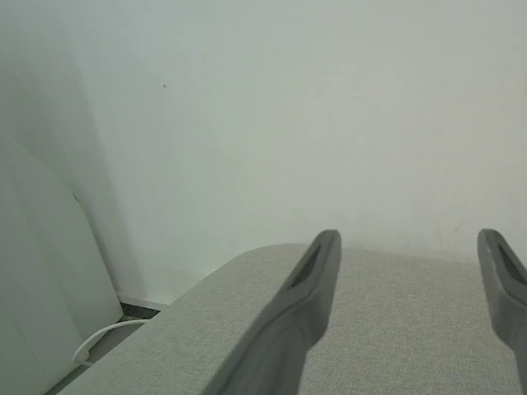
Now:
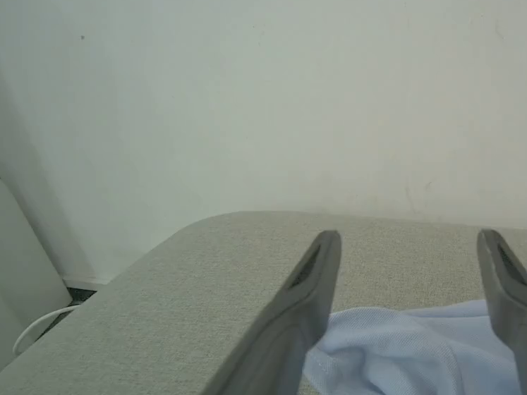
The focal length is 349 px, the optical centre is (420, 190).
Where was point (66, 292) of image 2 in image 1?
[119, 307]
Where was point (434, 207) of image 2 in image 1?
[463, 247]
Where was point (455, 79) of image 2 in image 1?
[487, 131]
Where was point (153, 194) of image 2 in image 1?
[209, 222]
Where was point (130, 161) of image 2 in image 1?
[192, 192]
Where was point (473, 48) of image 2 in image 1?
[503, 104]
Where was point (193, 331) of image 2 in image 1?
hidden
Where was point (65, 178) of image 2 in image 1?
[134, 204]
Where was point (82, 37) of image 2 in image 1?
[164, 85]
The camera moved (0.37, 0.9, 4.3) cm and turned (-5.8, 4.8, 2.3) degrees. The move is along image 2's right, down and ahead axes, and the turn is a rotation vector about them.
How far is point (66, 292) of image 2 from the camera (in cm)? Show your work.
Same point in image 1: (119, 307)
Lens distortion: too large to triangulate
Depth ≈ 78.2 cm
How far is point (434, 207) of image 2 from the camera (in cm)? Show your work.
Same point in image 1: (463, 247)
Lens distortion: small
With the camera's turn undone = (463, 247) rotated by (5.8, -4.8, -2.3) degrees = (435, 210)
Disparity in y = 210 - 207 = 3 px, too small to triangulate
Depth ≈ 60.0 cm
